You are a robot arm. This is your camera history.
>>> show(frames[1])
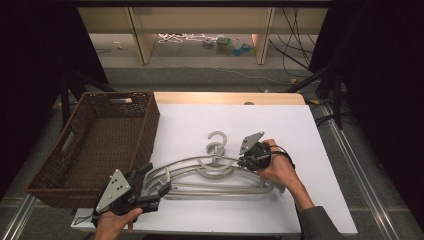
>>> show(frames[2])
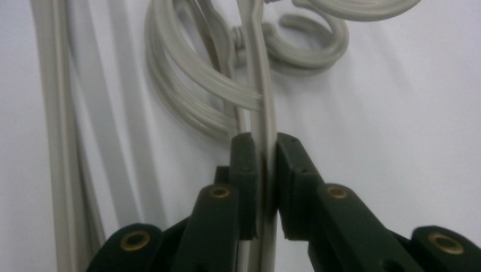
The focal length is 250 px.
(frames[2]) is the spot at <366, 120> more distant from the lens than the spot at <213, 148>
yes
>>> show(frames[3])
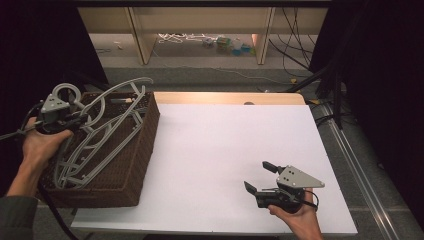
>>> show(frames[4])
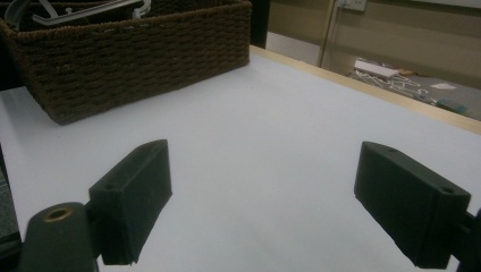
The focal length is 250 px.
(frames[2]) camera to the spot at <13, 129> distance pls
roughly 14.2 cm
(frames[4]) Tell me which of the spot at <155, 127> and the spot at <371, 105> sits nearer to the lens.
the spot at <155, 127>
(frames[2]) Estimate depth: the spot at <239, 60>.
roughly 15.9 cm
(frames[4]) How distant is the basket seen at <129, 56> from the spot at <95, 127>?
roughly 11.5 cm
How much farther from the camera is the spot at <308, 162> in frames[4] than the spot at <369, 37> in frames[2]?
9.4 cm
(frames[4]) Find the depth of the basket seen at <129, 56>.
roughly 36.2 cm
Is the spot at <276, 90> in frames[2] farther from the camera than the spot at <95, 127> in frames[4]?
no
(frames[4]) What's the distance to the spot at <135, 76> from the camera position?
roughly 38.1 cm
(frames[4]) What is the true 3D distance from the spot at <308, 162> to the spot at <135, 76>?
roughly 28.6 cm
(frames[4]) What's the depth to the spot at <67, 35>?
roughly 30.4 cm
